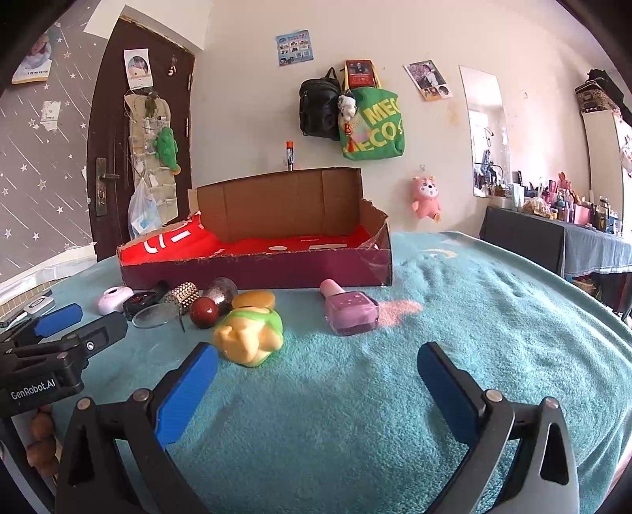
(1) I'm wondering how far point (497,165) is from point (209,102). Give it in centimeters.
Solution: 185.5 cm.
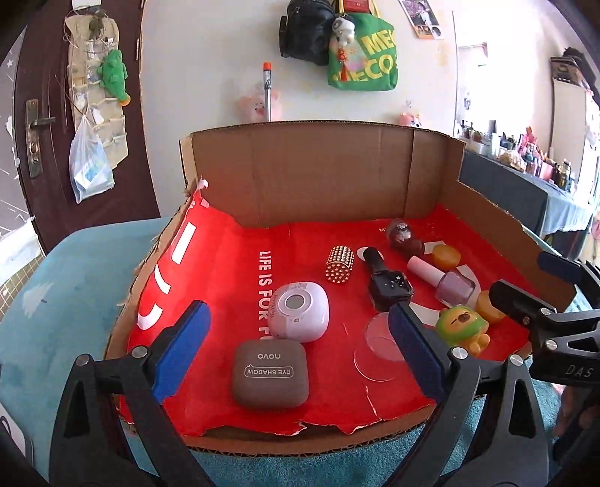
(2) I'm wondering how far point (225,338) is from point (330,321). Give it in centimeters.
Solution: 8.3 cm.
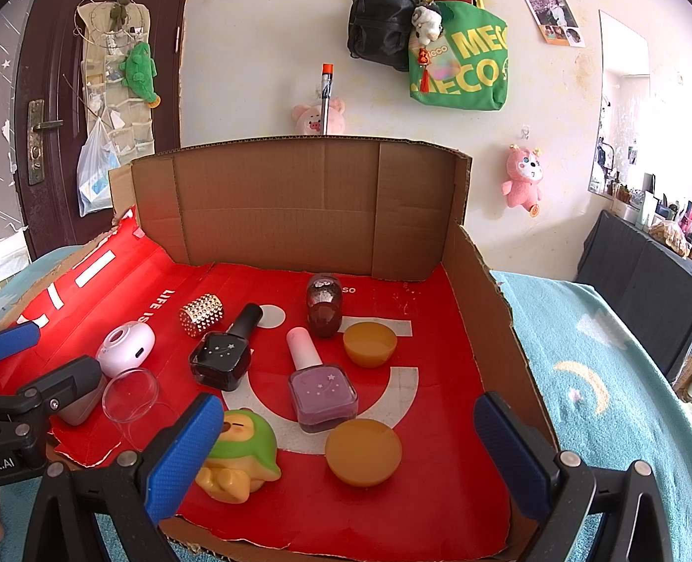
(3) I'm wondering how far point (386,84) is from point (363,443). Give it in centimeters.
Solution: 111.0 cm.
